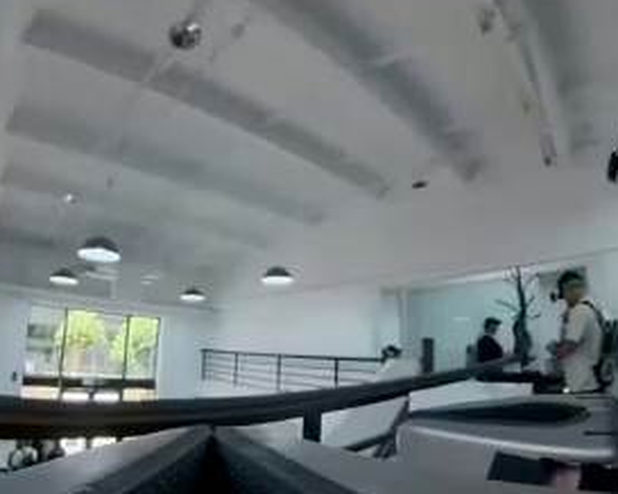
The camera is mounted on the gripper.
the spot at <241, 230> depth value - 6.72 m
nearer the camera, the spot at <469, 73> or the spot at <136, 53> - the spot at <136, 53>
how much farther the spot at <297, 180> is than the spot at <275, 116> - 1.41 m
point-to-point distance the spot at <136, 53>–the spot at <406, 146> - 3.56 m
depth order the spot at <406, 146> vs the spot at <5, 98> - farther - the spot at <406, 146>
